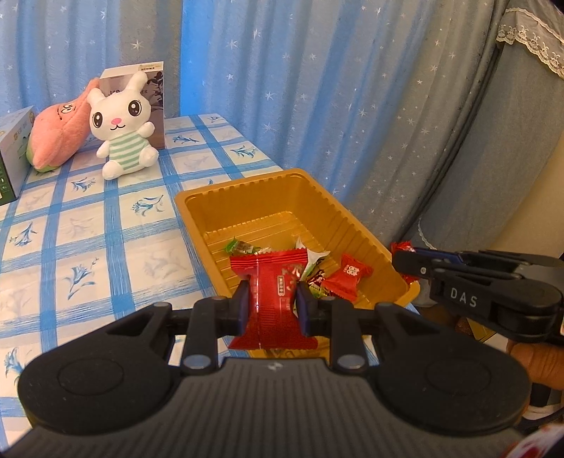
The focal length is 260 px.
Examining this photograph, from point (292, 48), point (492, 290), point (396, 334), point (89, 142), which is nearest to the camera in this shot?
point (396, 334)

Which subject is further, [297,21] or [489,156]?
[489,156]

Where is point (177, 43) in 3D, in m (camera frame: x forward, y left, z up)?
(0.537, 0.253, 0.467)

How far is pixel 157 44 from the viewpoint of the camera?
1.637 feet

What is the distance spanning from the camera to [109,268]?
0.30 m

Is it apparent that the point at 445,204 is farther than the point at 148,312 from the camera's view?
Yes

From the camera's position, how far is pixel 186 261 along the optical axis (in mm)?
332

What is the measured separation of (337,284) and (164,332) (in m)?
0.25

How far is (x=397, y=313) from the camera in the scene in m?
0.09

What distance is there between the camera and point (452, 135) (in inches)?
35.63

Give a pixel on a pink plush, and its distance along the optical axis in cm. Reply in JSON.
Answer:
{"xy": [56, 137], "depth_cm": 36.7}

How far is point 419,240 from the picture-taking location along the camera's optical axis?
1.12m

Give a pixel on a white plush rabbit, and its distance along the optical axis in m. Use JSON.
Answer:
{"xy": [122, 123], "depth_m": 0.378}

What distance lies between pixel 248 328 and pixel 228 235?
254 mm

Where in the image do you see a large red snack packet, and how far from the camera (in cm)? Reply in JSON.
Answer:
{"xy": [275, 303], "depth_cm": 13.6}

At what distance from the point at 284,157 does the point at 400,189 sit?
614 millimetres

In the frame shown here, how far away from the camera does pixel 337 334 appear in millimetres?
74

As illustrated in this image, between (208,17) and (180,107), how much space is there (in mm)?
277

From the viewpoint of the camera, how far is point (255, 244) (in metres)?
0.37

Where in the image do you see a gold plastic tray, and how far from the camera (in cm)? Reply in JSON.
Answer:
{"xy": [261, 190], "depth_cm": 39.4}

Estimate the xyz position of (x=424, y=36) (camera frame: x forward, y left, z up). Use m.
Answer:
(0.663, -0.547, 0.683)
